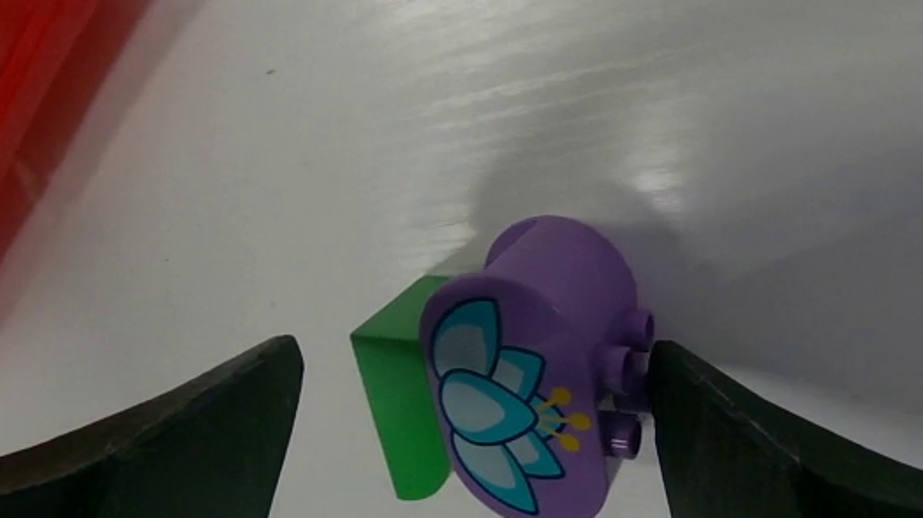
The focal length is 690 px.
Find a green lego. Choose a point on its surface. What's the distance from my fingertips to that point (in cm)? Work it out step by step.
Where the fingertips would meet: pixel (471, 355), depth ≈ 14.9 cm
Green lego: pixel (391, 402), depth ≈ 15.9 cm
Ahead = object depth - fingertip depth = 15.9 - 14.9 = 1.0 cm
Right of the fingertips ≈ -1.9 cm
Down from the fingertips ≈ 1.2 cm
Straight-line distance = √(ahead² + right² + down²) = √(1.0² + (-1.9)² + 1.2²) = 2.5 cm
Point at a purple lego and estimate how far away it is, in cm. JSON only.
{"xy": [545, 362], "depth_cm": 12.6}
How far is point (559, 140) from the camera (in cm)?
14.4
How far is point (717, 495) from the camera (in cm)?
10.2
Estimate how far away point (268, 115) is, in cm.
17.7
